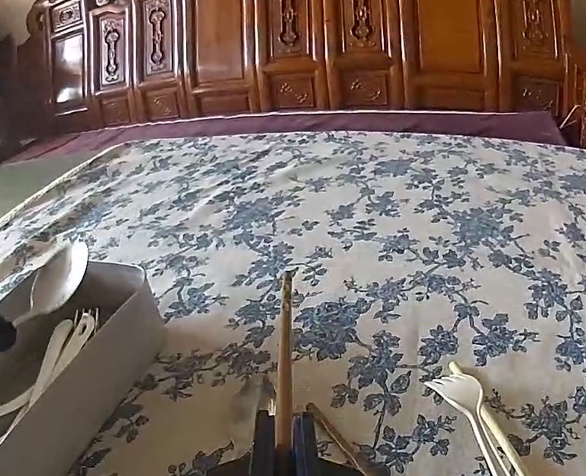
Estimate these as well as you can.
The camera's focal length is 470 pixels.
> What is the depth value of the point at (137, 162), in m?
0.721
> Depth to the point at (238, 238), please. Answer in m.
0.445
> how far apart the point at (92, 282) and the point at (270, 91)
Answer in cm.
117.5
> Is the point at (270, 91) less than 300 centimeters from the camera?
yes
